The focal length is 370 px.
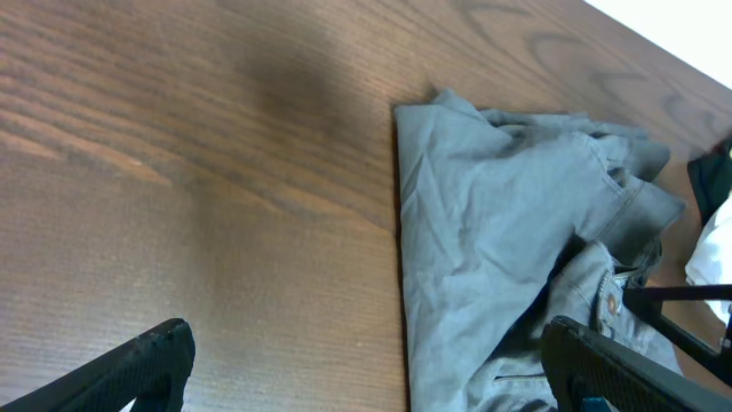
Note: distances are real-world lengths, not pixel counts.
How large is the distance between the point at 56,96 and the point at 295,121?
14.7 centimetres

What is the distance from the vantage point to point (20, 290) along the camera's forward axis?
202 mm

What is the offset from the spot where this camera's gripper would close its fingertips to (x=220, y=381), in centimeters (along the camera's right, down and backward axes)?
(-9.3, 7.6, -13.7)

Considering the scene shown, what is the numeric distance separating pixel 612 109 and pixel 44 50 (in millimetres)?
542

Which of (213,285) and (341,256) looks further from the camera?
(341,256)

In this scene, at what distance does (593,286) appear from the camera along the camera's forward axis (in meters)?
0.341

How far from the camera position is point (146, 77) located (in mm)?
247

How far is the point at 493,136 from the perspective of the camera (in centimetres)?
34.0

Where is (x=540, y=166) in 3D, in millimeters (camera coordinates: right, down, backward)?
(164, -38, -353)

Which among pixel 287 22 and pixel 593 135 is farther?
pixel 593 135

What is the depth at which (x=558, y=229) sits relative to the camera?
1.164ft

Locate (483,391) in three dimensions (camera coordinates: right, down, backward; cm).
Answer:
(9.0, 14.5, -29.0)

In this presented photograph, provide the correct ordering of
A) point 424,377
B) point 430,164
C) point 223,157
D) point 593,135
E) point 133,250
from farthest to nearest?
point 593,135
point 430,164
point 424,377
point 223,157
point 133,250

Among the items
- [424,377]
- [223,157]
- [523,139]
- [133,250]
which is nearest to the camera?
[133,250]

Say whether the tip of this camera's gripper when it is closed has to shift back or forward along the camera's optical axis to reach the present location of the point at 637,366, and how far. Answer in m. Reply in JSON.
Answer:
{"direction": "back", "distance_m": 0.026}

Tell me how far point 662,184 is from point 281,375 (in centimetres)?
49.4

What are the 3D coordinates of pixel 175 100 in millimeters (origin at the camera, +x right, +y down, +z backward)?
(-132, -73, -252)

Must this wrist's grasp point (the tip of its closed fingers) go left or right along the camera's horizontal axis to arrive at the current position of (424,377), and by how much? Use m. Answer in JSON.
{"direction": "right", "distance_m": 0.043}

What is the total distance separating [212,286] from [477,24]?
0.350m

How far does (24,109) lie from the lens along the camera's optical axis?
0.713 ft

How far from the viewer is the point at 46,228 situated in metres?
0.211

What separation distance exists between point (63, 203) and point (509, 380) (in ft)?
1.106

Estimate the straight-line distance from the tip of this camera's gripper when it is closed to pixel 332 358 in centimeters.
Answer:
18.5

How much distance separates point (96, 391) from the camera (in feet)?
0.202

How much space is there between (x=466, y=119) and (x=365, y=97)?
0.091 m

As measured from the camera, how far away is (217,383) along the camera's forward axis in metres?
0.232

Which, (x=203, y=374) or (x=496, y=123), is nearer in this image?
(x=203, y=374)
